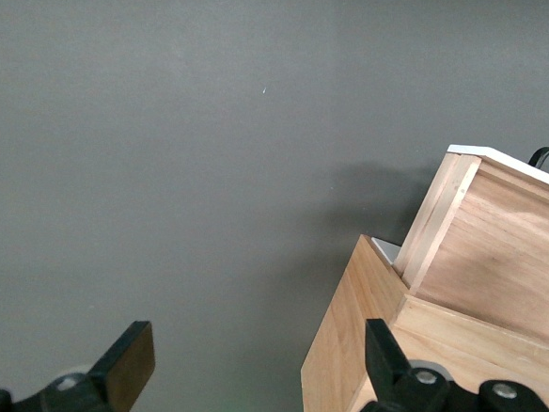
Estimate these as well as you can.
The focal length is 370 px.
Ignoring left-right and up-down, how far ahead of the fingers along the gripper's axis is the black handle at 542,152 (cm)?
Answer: 23
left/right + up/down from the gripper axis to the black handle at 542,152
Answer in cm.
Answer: 28 to the right / 10 up
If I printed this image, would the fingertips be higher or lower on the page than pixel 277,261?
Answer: lower
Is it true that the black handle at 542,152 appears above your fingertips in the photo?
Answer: yes
